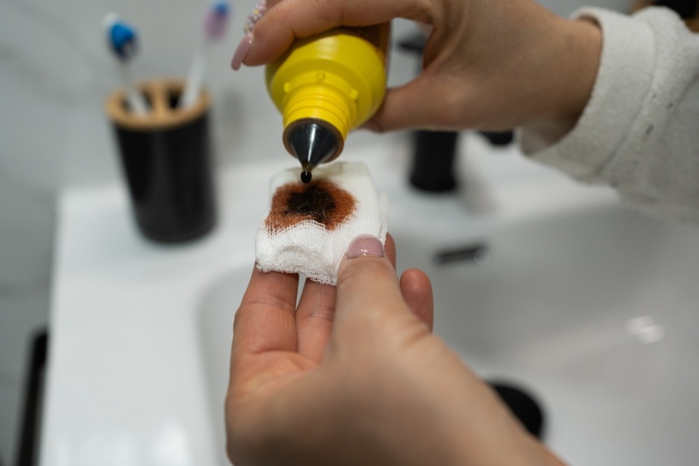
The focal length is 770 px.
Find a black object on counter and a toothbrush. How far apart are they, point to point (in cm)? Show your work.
Black object on counter: at (167, 163), depth ≈ 49.3 cm
Toothbrush: at (124, 55), depth ≈ 47.3 cm
Gap across the image ≈ 6.8 cm
Depth gap = 49.3 - 47.3 = 2.0 cm
Straight-line distance = √(gap across the image² + depth gap²) = √(6.8² + 2.0²) = 7.1 cm
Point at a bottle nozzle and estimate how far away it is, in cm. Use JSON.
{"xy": [312, 144], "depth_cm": 33.3}
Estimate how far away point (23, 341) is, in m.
0.625
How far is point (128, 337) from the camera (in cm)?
45.9
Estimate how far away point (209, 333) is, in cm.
48.6
